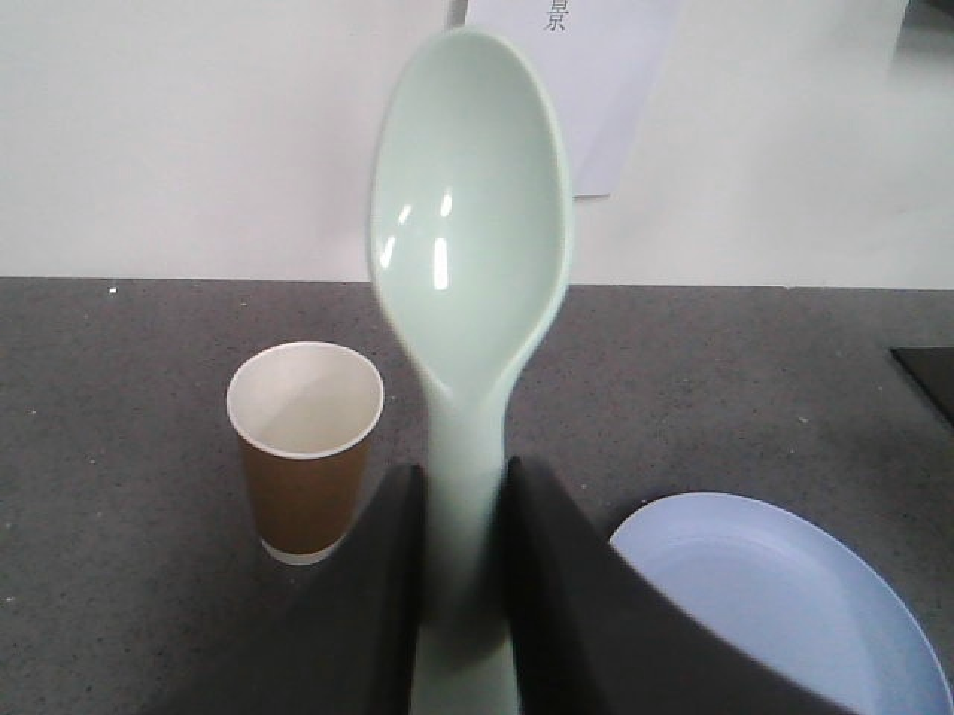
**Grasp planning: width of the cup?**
Approx. 7.5 cm

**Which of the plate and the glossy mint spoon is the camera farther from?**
The plate

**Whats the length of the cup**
Approx. 14.0 cm

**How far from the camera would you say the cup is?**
Approx. 47.5 cm

